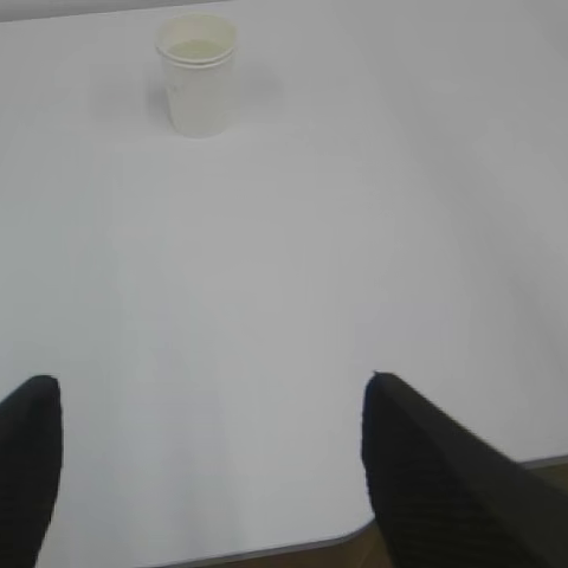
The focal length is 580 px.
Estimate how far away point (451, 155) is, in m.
0.51
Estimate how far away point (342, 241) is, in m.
0.46
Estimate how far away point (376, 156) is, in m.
0.52
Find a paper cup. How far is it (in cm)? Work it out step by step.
Location: (195, 44)
Edge pixels: (165, 75), (231, 75)
Apparent size = 231 - 165 = 66 px
True size ≈ 5.5 cm
Depth = focal length × true size / apparent size = 580 × 5.5 / 66 = 48.3 cm
